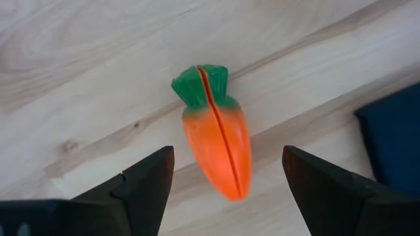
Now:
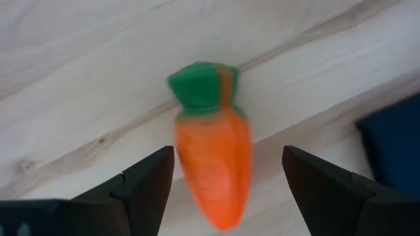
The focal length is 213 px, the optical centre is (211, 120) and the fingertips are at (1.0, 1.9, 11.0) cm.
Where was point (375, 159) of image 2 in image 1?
[371, 145]
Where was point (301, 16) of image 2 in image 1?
[308, 20]
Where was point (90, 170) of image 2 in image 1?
[125, 150]
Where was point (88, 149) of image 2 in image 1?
[123, 132]
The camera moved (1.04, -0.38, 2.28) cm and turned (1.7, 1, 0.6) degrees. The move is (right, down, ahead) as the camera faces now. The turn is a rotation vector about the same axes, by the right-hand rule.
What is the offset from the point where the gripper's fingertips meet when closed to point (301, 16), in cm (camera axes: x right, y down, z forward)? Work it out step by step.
In image 1: (308, 20)
Lens distortion: small
Corrected for the turn = (308, 20) rotated by (-1.7, -1, -0.6) degrees = (301, 27)
Disparity in y = 27 − 16 = 11 px
Pixels from centre = 27 − 120 = -93 px
Depth = (focal length × move down − pixels from centre × move ahead) ÷ disparity = (213 × (-0.38) − (-93) × 2.28) ÷ 11 = (-80.94 − (-212.04)) ÷ 11 = 131.1 ÷ 11 = 11.9 cm
Right of the camera = (x − centre x) × depth ÷ focal length = (301 − 211) × 11.9 ÷ 213 = 5.0 cm
Down from the camera = (y − centre y) × depth ÷ focal length = (16 − 120) × 11.9 ÷ 213 = -5.8 cm
Offset = (right, down, depth) − fingertips = (5.0, -5.8, 11.9) − (1.0, 1.9, 11.0) = (4.0, -7.7, 0.9) cm
Would the fingertips close on that exact spot? no
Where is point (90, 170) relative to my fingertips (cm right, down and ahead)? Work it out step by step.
In image 1: (125, 150)
Lens distortion: small
Corrected for the turn = (125, 150) rotated by (-1.7, -1, -0.6) degrees = (121, 158)
Disparity in x = 121 − 90 = 31 px
Pixels from centre = 121 − 211 = -90 px
Depth = (focal length × move right − pixels from centre × move ahead) ÷ disparity = (213 × 1.04 − (-90) × 2.28) ÷ 31 = (221.52 − (-205.2)) ÷ 31 = 426.72 ÷ 31 = 13.8 cm
Right of the camera = (x − centre x) × depth ÷ focal length = (90 − 211) × 13.8 ÷ 213 = -7.8 cm
Down from the camera = (y − centre y) × depth ÷ focal length = (170 − 120) × 13.8 ÷ 213 = 3.2 cm
Offset = (right, down, depth) − fingertips = (-7.8, 3.2, 13.8) − (1.0, 1.9, 11.0) = (-8.8, 1.3, 2.8) cm
Would the fingertips close on that exact spot? no
